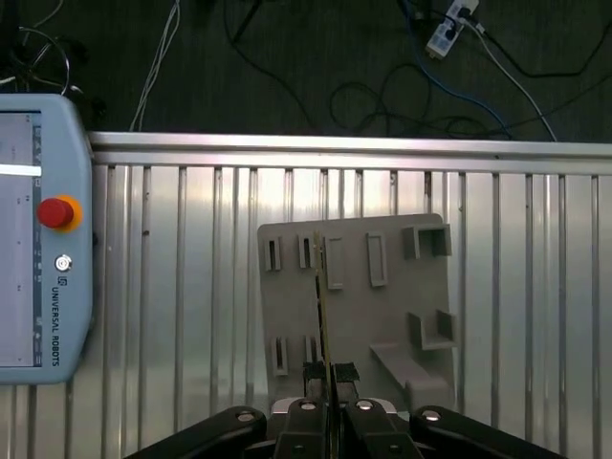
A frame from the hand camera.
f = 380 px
The depth of the surface at (266, 328) is 0.415 m.
The z-distance from the camera to the table at (191, 288) is 0.421 m.
Comparing the grey plastic tray at (382, 315) with the surface at (358, 57), the nearer to the camera is the grey plastic tray at (382, 315).
Of the surface at (266, 116) and the surface at (380, 171), the shallower in depth is the surface at (380, 171).
The pendant at (39, 288) is at a depth of 0.382 m.
Along the camera's viewing axis, the surface at (24, 58) is 1.193 m out.
